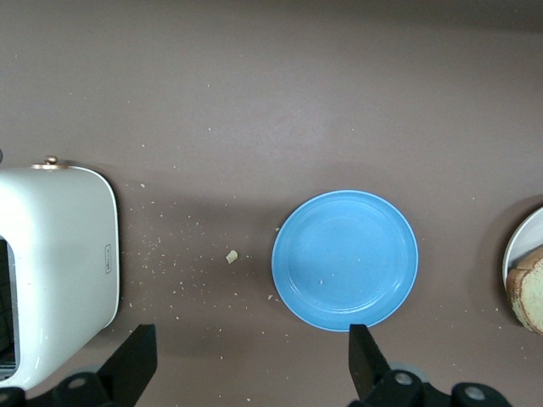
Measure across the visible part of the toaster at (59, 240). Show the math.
Real size: about 23.5 cm
Edges: (59, 164), (59, 365)
Apparent size = 365 - 164 = 201 px
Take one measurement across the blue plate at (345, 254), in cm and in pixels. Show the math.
Real size: about 19.8 cm
Edges: (273, 276), (416, 244)
Apparent size = sqrt((416 - 273)^2 + (276 - 244)^2) = 147 px
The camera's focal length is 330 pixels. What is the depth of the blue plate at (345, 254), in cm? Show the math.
Distance from the camera = focal length * real size / apparent size = 330 * 19.8 / 147 = 44.4 cm
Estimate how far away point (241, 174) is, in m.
0.451
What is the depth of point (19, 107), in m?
0.437
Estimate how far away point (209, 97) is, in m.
0.437
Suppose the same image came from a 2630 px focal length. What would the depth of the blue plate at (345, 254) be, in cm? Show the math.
Distance from the camera = focal length * real size / apparent size = 2630 * 19.8 / 147 = 354.2 cm
